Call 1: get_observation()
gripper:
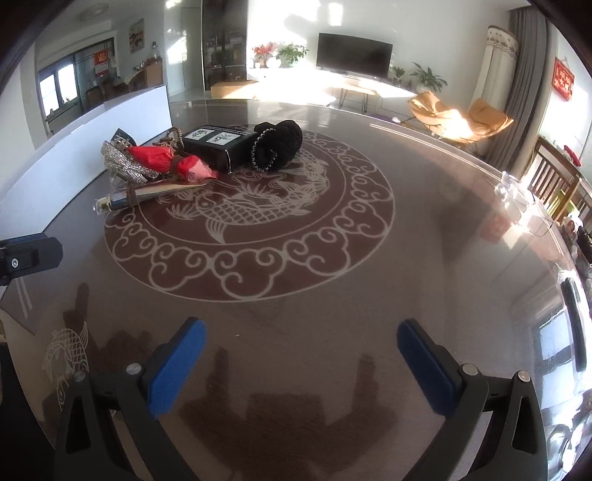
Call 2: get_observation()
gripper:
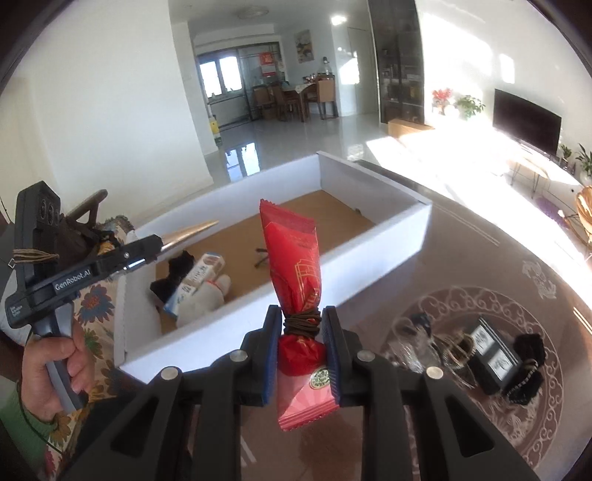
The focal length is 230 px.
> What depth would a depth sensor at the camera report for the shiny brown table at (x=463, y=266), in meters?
0.334 m
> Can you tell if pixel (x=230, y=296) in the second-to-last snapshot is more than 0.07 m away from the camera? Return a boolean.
true
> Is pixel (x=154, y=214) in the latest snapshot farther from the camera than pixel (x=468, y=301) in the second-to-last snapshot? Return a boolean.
true
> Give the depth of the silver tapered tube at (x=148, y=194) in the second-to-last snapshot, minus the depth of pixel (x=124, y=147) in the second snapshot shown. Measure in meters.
-1.194 m
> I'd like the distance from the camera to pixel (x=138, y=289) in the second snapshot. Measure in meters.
0.312 m
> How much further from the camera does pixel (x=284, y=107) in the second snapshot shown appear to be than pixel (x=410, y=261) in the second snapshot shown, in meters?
3.733 m
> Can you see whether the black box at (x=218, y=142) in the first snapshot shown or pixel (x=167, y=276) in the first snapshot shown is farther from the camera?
the black box at (x=218, y=142) in the first snapshot shown
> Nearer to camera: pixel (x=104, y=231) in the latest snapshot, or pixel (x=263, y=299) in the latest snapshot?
pixel (x=263, y=299) in the latest snapshot
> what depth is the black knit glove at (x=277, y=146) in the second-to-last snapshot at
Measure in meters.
0.222 m
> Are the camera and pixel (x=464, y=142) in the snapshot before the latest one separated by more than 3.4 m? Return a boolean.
false
